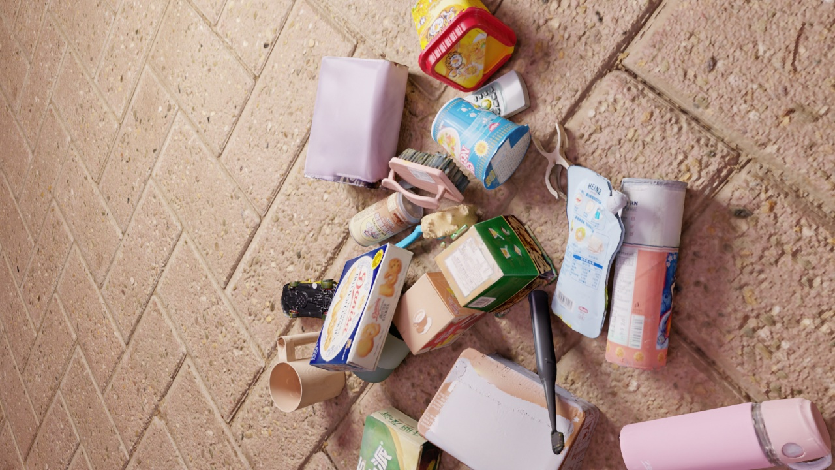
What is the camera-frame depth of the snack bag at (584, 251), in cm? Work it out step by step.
Opposite edges: (597, 172), (579, 333)
True size parallel to the image plane ≈ 19.5 cm
Apparent size = √((597 − 579)² + (333 − 172)²) = 162 px
Focal length ≈ 600 px
Depth = focal length × true size ÷ apparent size = 600 × 19.5 ÷ 162 = 72.2 cm
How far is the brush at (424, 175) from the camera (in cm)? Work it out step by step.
Opposite edges: (388, 163), (463, 192)
True size parallel to the image plane ≈ 11.6 cm
Apparent size = √((463 − 388)² + (192 − 163)²) = 80 px
Depth = focal length × true size ÷ apparent size = 600 × 11.6 ÷ 80 = 87.0 cm
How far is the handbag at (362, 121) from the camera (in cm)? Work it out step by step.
Opposite edges: (367, 59), (348, 184)
True size parallel to the image plane ≈ 20.1 cm
Apparent size = √((367 − 348)² + (184 − 59)²) = 126 px
Depth = focal length × true size ÷ apparent size = 600 × 20.1 ÷ 126 = 95.7 cm
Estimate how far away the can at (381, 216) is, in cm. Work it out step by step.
Opposite edges: (353, 239), (421, 207)
True size parallel to the image plane ≈ 11.9 cm
Apparent size = √((421 − 353)² + (239 − 207)²) = 75 px
Depth = focal length × true size ÷ apparent size = 600 × 11.9 ÷ 75 = 95.2 cm
